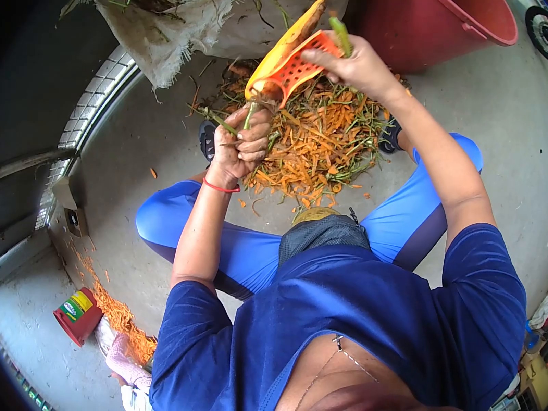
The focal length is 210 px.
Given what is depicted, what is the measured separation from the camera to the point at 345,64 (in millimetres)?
191

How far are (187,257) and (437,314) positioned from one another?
352 millimetres

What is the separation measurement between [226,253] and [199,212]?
5.04 inches

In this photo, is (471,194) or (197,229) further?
(197,229)

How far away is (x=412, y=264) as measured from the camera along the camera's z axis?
0.382 metres

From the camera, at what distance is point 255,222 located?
0.890m

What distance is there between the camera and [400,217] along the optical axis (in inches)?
15.01

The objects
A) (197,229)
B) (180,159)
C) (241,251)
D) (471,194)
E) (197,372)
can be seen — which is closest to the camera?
(197,372)

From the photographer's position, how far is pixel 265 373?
141mm

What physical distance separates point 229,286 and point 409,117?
0.447 m

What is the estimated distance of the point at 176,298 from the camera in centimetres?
25.5

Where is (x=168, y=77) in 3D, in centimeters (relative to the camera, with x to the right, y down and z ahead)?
(-28.0, -32.9, 42.2)

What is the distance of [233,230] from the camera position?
45.2 cm

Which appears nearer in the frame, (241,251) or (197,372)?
(197,372)

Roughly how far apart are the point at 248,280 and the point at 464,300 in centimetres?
38.8

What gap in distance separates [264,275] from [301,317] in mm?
241

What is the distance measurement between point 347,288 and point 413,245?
0.243 meters

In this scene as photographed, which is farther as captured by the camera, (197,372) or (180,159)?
(180,159)

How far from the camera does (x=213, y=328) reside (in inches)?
8.04

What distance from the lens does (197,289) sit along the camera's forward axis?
10.85 inches

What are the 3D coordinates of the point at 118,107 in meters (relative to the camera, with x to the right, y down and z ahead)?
(-0.836, -0.510, 0.799)

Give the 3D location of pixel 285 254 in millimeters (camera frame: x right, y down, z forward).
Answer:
(24, 106, 445)

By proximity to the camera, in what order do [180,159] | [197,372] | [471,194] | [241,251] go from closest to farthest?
[197,372]
[471,194]
[241,251]
[180,159]
